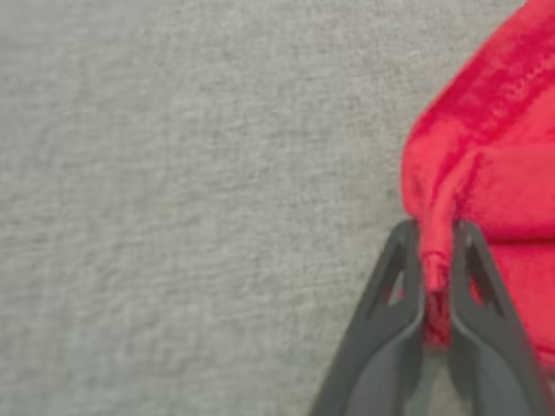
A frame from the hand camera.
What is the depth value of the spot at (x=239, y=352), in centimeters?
approx. 10.3 cm
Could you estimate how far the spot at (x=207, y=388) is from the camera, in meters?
approx. 0.101 m
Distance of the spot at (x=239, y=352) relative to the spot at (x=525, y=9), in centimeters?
approx. 9.6 cm
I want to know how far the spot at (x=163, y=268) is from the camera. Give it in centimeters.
approx. 11.7 cm
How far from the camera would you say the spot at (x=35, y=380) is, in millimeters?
approx. 111 mm
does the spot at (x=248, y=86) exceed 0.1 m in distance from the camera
yes
